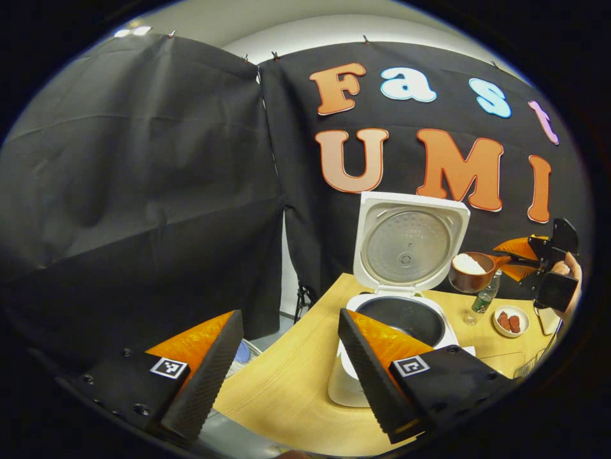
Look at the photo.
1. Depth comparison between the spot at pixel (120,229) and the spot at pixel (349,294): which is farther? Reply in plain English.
Seen from the camera, of the spot at pixel (120,229) and the spot at pixel (349,294) the further one is the spot at pixel (349,294).
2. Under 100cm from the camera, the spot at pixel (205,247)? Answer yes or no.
Yes
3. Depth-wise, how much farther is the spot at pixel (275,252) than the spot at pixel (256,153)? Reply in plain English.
In this image, the spot at pixel (275,252) is behind the spot at pixel (256,153) by roughly 20.1cm.
